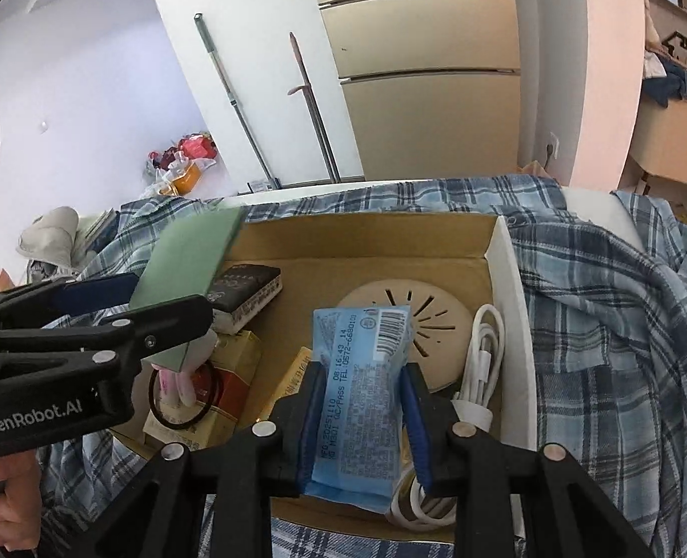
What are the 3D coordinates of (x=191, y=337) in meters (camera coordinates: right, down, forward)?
(-0.064, 0.024, 0.117)

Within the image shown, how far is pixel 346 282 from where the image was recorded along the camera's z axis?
22.2 cm

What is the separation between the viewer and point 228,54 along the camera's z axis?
1.128m

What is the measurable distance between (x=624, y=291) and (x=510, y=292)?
9.0cm

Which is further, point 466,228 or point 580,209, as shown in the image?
point 580,209

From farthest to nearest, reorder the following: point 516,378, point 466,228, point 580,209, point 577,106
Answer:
point 577,106 > point 580,209 > point 466,228 > point 516,378

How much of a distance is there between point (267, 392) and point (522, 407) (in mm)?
144

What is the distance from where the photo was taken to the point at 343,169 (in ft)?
5.138

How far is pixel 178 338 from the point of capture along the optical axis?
0.110m

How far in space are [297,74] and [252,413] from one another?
1.467 m

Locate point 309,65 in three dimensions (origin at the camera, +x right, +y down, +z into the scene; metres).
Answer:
(-0.166, -0.971, 1.150)

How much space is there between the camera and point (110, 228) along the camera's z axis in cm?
40.4

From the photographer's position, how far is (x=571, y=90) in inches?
27.44

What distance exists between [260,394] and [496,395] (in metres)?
0.140

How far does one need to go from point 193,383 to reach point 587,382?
0.236m

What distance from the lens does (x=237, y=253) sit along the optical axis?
259 millimetres

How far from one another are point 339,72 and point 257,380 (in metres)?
0.868

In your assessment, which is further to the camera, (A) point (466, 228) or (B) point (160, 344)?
(A) point (466, 228)

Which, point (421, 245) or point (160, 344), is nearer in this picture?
point (160, 344)

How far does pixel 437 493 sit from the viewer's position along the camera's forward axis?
5.9cm

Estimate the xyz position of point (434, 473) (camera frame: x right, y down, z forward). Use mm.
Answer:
(21, 47, 61)

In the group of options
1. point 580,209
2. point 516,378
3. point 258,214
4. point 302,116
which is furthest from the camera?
point 302,116

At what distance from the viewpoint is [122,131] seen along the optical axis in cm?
202.5
